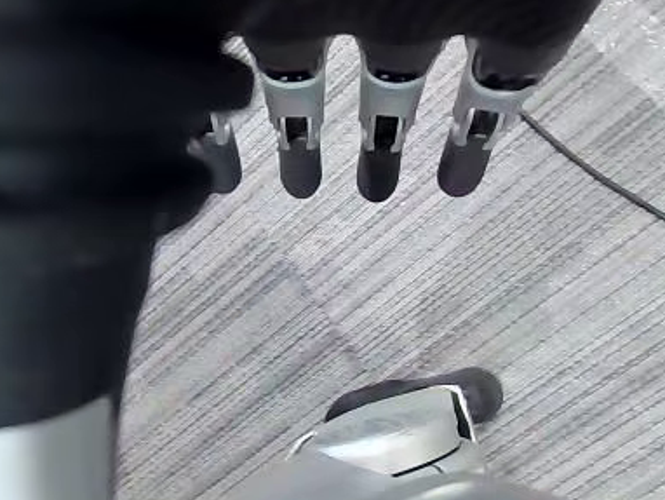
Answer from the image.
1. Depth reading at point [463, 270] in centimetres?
Roughly 54.6 cm
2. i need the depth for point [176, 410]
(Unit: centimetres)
Roughly 60.4 cm
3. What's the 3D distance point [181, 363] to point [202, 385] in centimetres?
Roughly 3.8 cm
